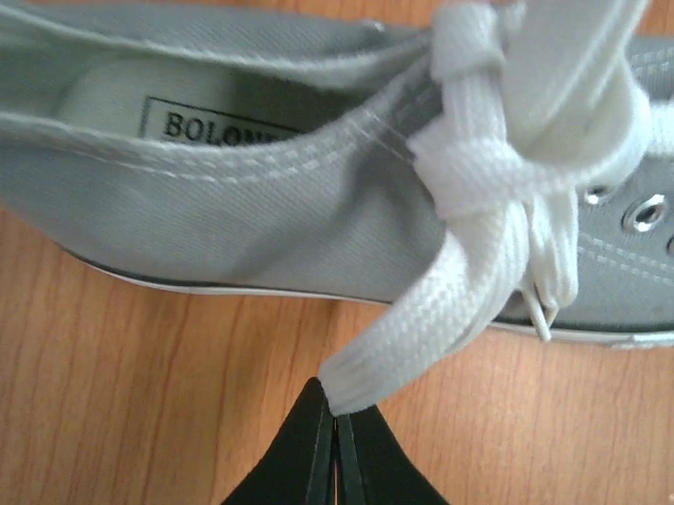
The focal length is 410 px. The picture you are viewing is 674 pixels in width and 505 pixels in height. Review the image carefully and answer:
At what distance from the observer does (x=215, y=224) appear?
0.248ft

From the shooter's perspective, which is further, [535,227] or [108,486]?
[108,486]

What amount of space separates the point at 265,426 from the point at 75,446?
5.5cm

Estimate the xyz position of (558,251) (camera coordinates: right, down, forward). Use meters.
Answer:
(0.044, -0.001, 0.079)

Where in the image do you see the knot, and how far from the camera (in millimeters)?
(474, 174), 62 millimeters

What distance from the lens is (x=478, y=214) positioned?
0.214ft

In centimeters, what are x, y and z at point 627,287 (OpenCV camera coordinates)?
(7.2, 0.8, 10.0)

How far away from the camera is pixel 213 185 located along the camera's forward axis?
7.1 centimetres

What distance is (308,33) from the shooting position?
0.080 meters

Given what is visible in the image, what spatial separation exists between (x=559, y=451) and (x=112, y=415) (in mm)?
145

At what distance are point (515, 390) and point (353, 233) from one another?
9.5cm

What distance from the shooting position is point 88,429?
0.394ft

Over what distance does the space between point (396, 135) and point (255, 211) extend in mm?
29

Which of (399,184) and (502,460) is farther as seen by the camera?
(502,460)

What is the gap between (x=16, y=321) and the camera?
0.118 meters

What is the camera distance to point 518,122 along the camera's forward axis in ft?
0.198

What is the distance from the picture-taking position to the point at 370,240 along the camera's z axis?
0.081 meters
